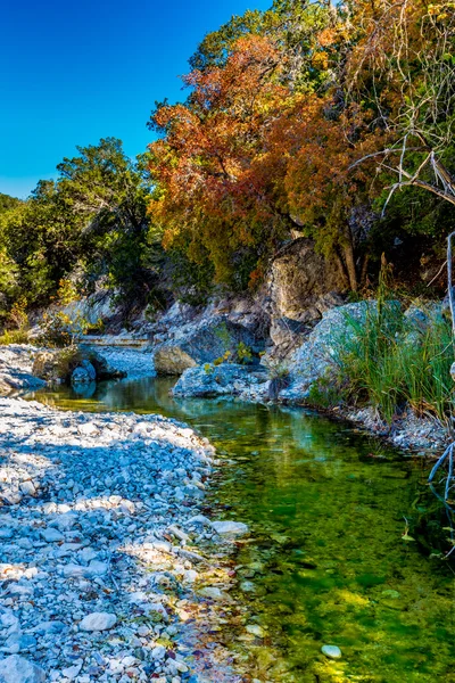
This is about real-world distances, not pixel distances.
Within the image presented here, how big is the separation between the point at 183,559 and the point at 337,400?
5777mm

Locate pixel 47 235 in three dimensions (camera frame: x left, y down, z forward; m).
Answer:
(11.79, -6.96, 33.81)

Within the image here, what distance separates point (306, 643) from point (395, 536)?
1.43 meters

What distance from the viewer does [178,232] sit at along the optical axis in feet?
56.8

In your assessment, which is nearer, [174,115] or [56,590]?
[56,590]

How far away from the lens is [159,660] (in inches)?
92.0

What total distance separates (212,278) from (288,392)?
12571 millimetres

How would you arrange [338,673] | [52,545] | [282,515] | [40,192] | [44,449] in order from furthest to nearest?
1. [40,192]
2. [44,449]
3. [282,515]
4. [52,545]
5. [338,673]

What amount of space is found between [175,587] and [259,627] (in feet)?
1.97

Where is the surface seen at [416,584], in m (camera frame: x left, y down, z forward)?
(-1.12, 1.44, 3.06)

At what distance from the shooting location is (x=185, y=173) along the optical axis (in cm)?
1602

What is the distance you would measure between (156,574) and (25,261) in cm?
3500

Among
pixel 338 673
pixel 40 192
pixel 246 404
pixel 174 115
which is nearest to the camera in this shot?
pixel 338 673

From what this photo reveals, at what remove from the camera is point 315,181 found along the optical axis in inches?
472

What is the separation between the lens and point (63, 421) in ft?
23.4

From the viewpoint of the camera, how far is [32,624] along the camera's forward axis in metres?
2.46

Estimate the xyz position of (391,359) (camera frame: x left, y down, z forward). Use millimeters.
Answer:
(-2265, 243, 7125)

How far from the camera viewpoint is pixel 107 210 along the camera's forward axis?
3031cm

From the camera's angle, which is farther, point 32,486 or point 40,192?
point 40,192

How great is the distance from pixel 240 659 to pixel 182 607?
52cm

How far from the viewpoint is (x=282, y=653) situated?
2463 millimetres

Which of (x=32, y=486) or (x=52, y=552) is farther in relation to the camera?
(x=32, y=486)

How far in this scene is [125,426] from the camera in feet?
22.9
